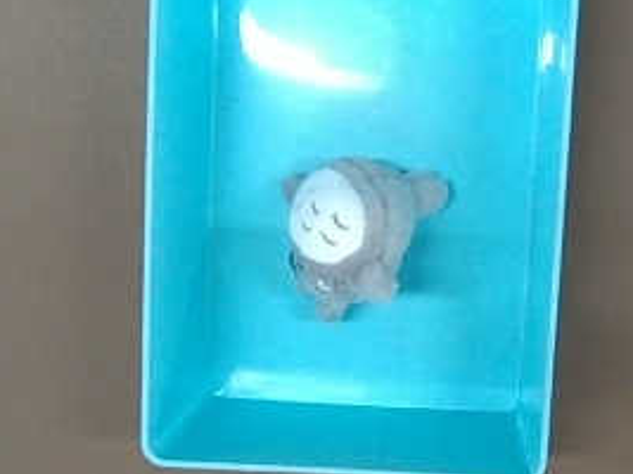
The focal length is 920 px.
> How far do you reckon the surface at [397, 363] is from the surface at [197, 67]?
roughly 24.2cm
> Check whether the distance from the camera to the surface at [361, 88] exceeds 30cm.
yes
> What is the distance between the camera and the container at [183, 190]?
roughly 60.4cm
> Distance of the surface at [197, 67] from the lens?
roughly 60.9cm
